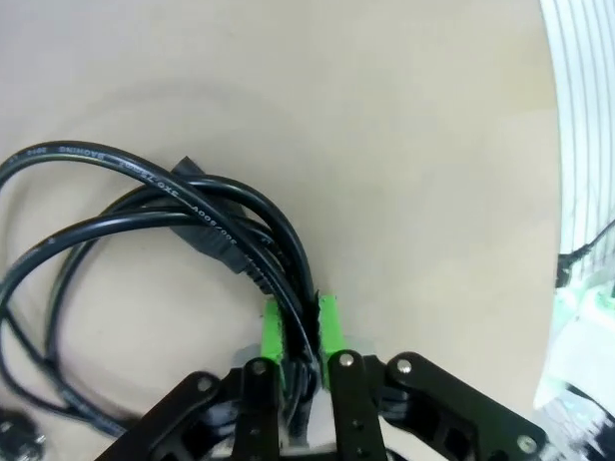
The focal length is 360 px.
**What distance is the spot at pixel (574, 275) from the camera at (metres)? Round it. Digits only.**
0.39

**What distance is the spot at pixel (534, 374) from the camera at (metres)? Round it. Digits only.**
0.23

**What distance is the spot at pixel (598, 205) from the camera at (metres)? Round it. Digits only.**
0.37

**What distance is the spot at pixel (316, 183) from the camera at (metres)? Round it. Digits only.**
0.14

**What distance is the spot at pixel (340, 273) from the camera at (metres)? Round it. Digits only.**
0.16

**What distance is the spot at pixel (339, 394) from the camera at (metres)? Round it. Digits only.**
0.09

